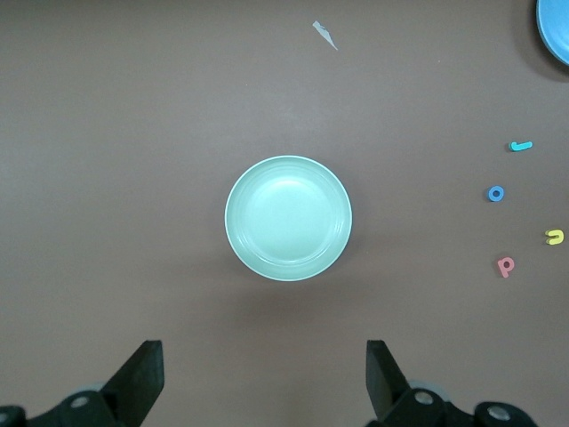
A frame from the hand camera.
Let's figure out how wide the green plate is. ~19.6cm
